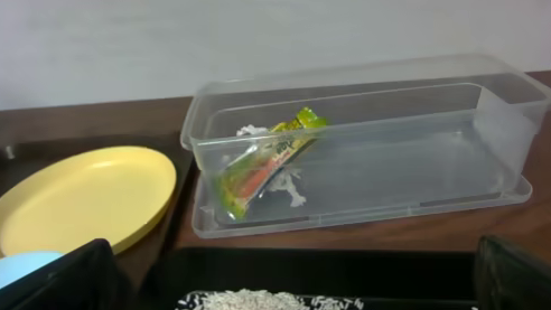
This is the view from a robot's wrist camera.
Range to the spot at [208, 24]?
Depth: 55.6 centimetres.
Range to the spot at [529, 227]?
Depth: 30.9 centimetres.
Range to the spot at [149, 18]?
Depth: 55.6 centimetres.
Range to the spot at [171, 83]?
Depth: 61.4 centimetres.
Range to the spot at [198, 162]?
Depth: 31.5 centimetres.
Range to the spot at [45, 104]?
Depth: 64.8 centimetres.
